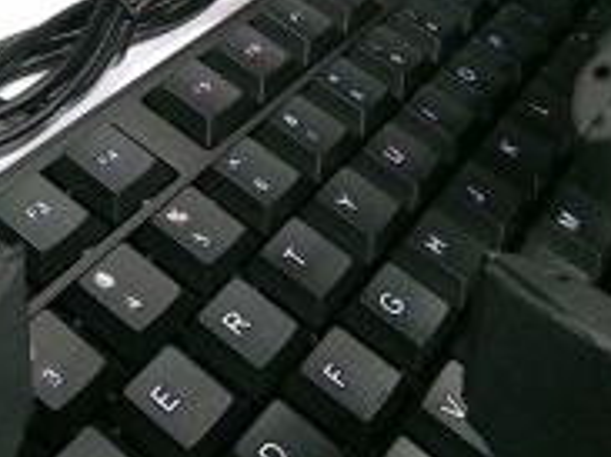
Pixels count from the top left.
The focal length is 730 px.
Prompt: Give me the direct distance from the keyboard near column 265, row 268 to the letter keys near column 265, row 368. Use a full sentence.
Response: The actual distance between the keyboard near column 265, row 268 and the letter keys near column 265, row 368 is close to 0.021 m.

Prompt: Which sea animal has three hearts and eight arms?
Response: An octopus

Prompt: What is the depth value of the keyboard near column 265, row 268? Use a full sentence.
Response: The keyboard near column 265, row 268 is at a depth of 0.135 m.

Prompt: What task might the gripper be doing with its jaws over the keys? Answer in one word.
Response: Typing

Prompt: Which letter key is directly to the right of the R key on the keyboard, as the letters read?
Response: The T key

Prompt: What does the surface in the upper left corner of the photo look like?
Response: It is a plain white or very pale surface.

Prompt: Is the letter keys near column 265, row 368 nearer the camera than point column 148, row 78, or is it the reverse? Use a full sentence.
Response: Comparing how far the letter keys near column 265, row 368 and point column 148, row 78 are from the camera, the nearer is the letter keys near column 265, row 368.

Prompt: Of point column 158, row 445 and point column 238, row 98, which lies nearer to the camera? Use a full sentence.
Response: Out of point column 158, row 445 and point column 238, row 98, closest to the camera is point column 158, row 445.

